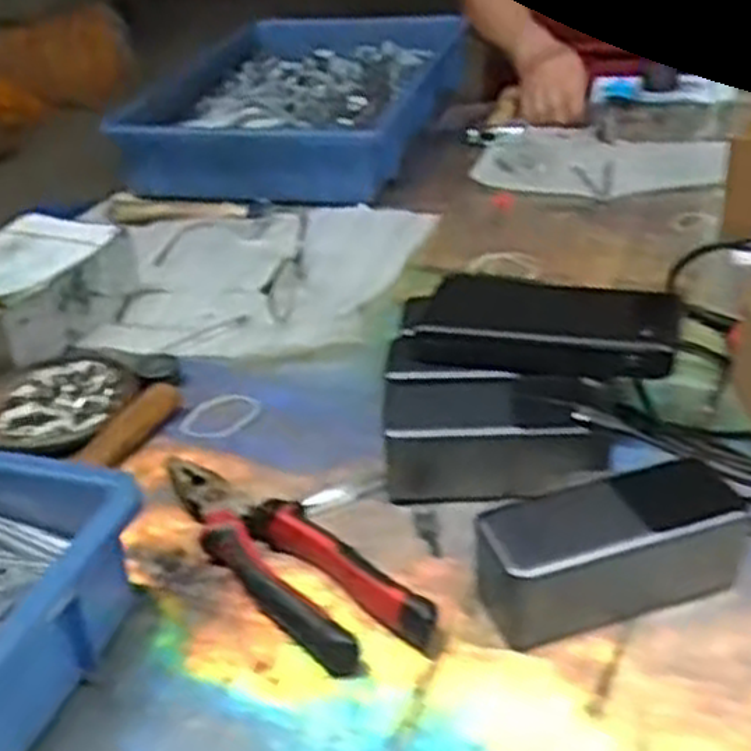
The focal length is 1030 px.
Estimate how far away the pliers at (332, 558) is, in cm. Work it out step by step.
Edges: (165, 461), (429, 656)
Physical size across the line of sight ≈ 17.9 cm
Size in pixels = √((429 - 165)² + (656 - 461)²) = 328 px
Distance = focal length · physical size / size in pixels = 1030 · 17.9 / 328 = 56.2 cm
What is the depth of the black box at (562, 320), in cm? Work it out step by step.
Edges: (414, 318), (678, 343)
Physical size across the line of sight ≈ 16.4 cm
Size in pixels = √((678 - 414)² + (343 - 318)²) = 265 px
Distance = focal length · physical size / size in pixels = 1030 · 16.4 / 265 = 63.7 cm
